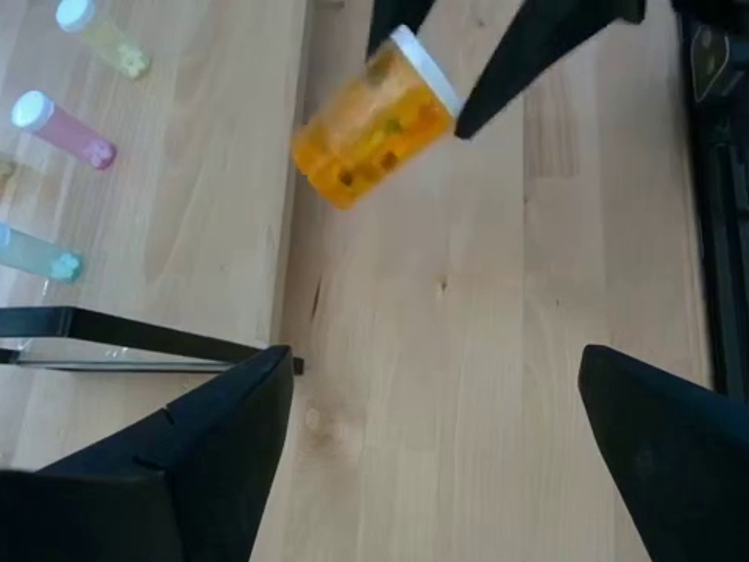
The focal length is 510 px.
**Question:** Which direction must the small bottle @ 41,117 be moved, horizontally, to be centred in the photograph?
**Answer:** right

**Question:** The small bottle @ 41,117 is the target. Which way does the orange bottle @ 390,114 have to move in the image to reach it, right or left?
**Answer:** left

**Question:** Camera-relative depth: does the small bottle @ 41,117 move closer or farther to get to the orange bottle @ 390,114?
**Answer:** closer

